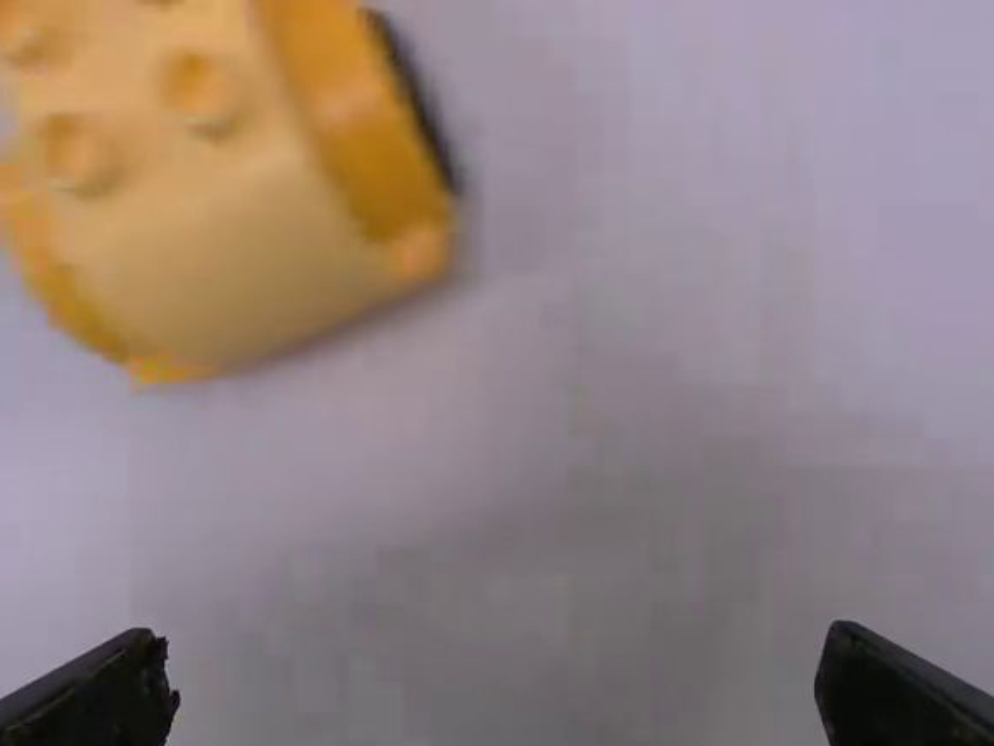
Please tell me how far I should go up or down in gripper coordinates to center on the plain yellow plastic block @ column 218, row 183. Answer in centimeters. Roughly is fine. up 6
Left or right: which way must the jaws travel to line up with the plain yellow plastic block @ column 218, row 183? left
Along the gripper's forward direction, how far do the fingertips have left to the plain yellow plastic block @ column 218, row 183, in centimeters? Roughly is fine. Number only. 1
